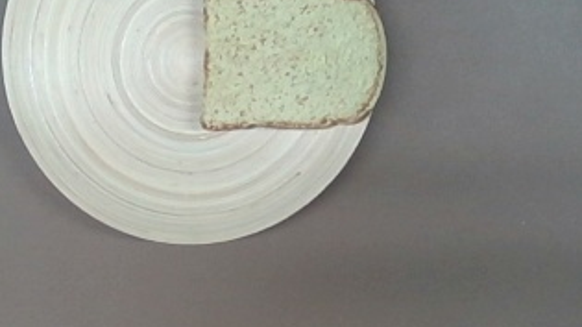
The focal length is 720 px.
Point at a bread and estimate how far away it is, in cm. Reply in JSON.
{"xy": [292, 52], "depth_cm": 56.3}
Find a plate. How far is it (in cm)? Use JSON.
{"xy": [104, 23], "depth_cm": 59.1}
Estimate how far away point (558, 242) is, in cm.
62.7
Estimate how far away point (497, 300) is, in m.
0.637
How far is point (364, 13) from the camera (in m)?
0.542
